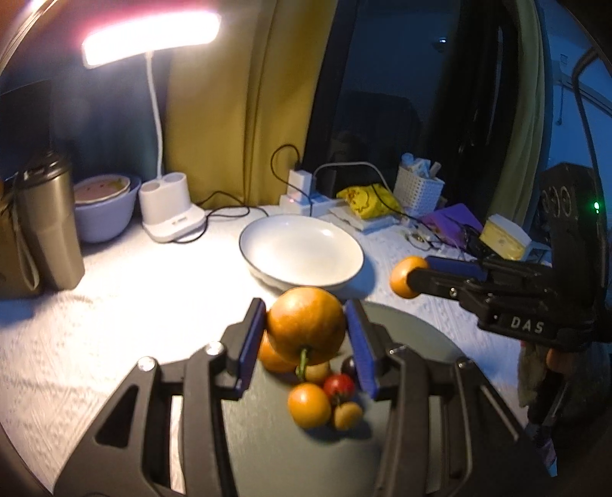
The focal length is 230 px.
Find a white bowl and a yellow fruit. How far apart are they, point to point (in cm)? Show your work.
White bowl: pixel (287, 250), depth ≈ 34.9 cm
Yellow fruit: pixel (309, 406), depth ≈ 14.0 cm
Offset in the image plane ≈ 11.3 cm
Depth offset = 34.9 - 14.0 = 20.9 cm
Distance = √(offset in the image plane² + depth offset²) = √(11.3² + 20.9²) = 23.8 cm
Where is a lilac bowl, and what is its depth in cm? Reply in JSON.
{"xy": [109, 211], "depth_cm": 24.2}
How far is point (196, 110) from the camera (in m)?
0.303
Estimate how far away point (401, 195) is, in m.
0.554
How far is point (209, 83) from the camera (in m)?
0.278
